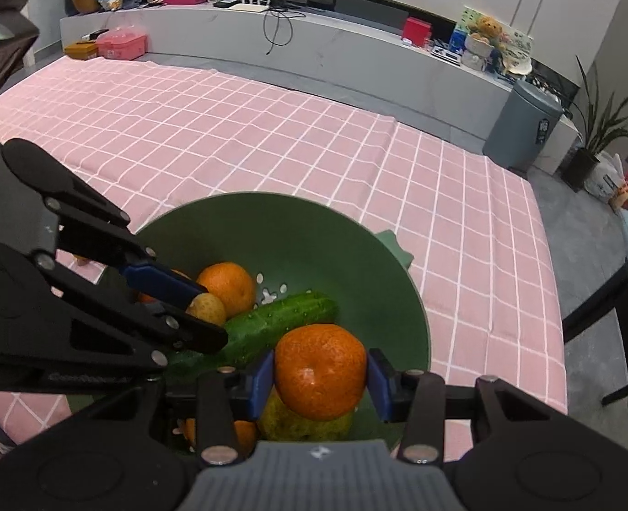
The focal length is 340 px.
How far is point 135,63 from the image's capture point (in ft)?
1.90

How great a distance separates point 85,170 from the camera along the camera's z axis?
34.6cm

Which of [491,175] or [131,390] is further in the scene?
[491,175]

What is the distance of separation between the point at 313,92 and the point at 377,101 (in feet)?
1.02

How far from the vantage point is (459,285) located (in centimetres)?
31.8

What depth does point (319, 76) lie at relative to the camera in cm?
155.3

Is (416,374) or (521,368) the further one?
(521,368)

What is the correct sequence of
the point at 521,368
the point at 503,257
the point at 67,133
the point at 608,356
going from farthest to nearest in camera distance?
the point at 608,356 > the point at 67,133 > the point at 503,257 > the point at 521,368

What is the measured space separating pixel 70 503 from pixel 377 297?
0.21m

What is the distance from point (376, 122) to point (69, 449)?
541 millimetres

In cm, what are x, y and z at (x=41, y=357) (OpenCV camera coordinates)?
(-7.3, 2.6, 6.7)

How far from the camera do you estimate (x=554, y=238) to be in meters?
1.13

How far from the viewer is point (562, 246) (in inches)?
44.16

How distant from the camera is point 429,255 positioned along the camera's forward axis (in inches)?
13.27

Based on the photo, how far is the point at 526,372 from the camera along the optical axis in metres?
0.26

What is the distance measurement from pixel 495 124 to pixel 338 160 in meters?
1.31

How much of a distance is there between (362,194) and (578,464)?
357mm

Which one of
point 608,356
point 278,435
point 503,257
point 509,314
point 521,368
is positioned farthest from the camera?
point 608,356

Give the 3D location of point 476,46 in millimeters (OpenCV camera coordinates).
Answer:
(765, -1012, 1286)

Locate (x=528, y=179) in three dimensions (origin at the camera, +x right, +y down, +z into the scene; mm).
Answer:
(1017, -375, 1374)

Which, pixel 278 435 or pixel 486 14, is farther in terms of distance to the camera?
pixel 486 14

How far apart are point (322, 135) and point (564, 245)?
1.21 metres

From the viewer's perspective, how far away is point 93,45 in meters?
1.52
